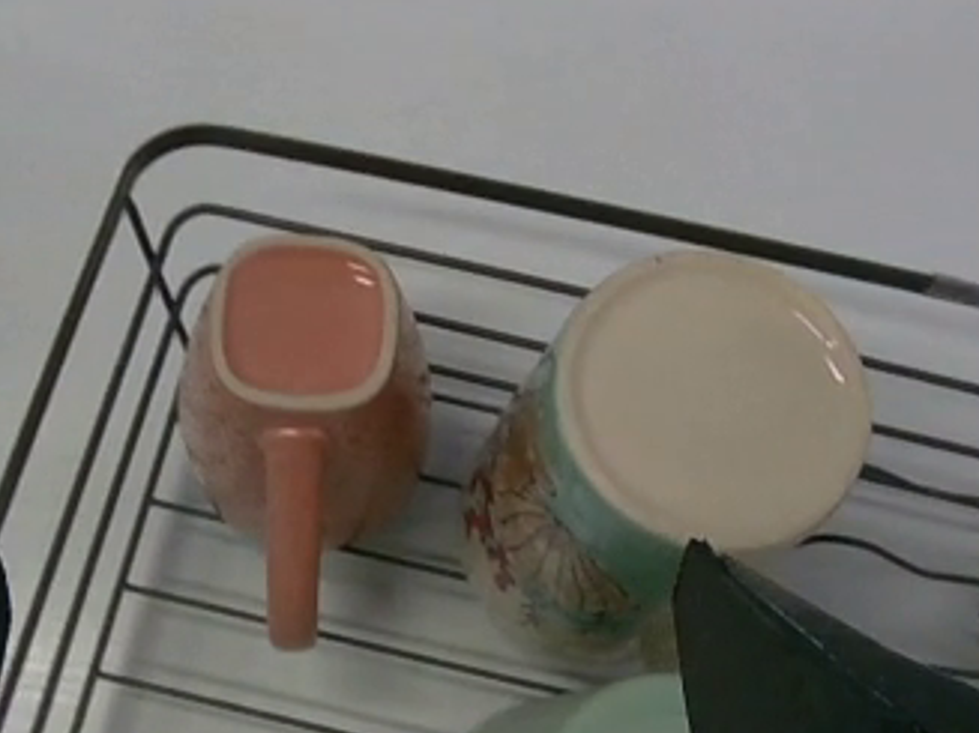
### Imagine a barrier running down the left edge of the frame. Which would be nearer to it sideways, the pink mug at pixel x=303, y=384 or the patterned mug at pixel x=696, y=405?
The pink mug

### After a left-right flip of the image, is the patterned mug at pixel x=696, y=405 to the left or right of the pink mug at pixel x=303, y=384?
Left

